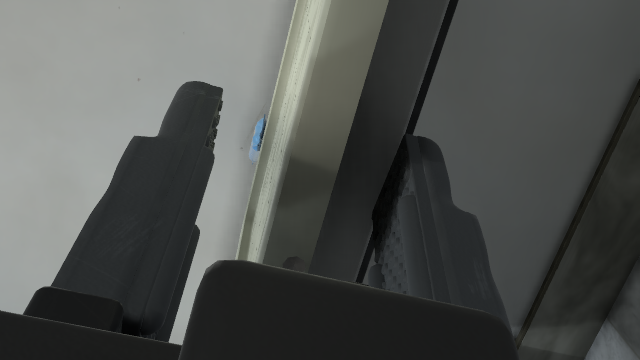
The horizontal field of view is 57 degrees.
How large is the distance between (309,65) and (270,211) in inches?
1.50

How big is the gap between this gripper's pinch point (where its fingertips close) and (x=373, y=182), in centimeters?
2.7

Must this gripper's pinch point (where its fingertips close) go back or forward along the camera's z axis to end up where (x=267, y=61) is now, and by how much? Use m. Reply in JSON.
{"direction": "forward", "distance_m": 0.757}

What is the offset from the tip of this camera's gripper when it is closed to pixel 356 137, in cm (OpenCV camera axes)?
(1.5, -0.5, 1.1)

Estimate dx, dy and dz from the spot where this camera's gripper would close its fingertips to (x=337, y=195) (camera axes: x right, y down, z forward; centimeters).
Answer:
(1.0, 1.2, 1.8)

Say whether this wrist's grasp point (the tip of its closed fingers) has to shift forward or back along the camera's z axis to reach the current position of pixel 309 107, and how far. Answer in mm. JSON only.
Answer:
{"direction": "back", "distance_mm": 30}

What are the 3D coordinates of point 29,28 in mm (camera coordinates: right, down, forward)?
(-435, -227, 884)

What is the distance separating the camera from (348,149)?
0.170 metres

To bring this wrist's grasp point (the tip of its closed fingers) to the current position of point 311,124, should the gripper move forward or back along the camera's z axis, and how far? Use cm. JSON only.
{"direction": "back", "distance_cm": 2.9}

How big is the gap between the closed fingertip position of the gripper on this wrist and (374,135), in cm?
2.4

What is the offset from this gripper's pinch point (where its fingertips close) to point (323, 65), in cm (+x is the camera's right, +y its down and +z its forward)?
(0.5, -1.7, -3.4)

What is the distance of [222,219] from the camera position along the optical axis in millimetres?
1016

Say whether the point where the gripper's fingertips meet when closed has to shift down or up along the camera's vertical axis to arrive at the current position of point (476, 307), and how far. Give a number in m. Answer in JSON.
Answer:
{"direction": "down", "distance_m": 0.030}

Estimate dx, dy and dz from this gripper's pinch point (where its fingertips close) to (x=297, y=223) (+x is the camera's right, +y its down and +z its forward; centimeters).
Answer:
(-0.1, 1.7, -2.0)

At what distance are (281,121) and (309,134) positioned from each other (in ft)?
0.797

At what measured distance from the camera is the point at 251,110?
0.944 meters

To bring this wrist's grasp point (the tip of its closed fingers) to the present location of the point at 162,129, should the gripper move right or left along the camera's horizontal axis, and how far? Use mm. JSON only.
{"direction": "left", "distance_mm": 29}

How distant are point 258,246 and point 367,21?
19.6 cm

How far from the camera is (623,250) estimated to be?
1054mm

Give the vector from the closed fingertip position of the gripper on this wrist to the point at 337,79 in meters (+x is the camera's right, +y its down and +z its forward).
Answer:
(0.008, -0.014, -0.033)
